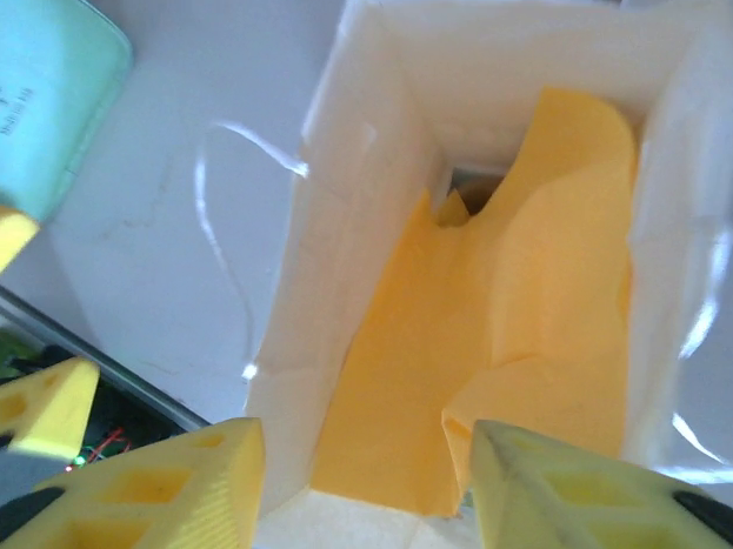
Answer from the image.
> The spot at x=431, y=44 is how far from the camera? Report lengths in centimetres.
Close to 18.7 cm.
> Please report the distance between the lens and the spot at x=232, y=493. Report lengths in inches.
Somewhere near 2.9 in.
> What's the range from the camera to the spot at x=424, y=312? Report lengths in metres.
I'd say 0.269 m.
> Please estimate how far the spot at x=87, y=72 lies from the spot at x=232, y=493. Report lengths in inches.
21.7 in or so.
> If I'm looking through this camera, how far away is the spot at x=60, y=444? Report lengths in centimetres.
17.9 cm or so.
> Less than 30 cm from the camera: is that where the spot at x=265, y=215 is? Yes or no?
no
